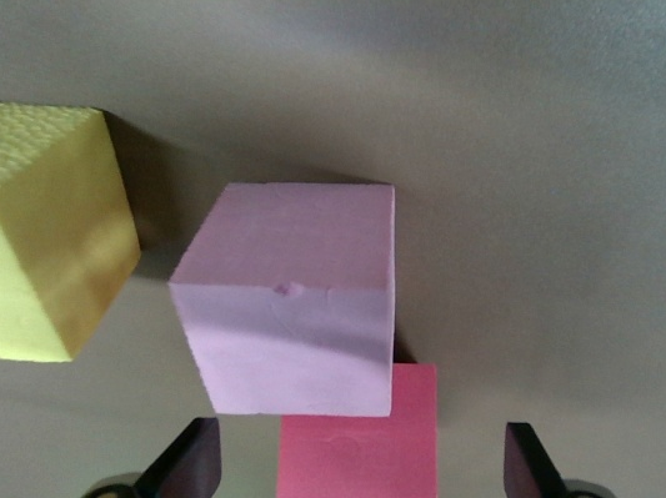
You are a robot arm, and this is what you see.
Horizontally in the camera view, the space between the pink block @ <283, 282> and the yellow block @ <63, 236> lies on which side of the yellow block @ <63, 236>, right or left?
right

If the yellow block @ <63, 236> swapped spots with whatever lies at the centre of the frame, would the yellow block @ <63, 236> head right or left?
right

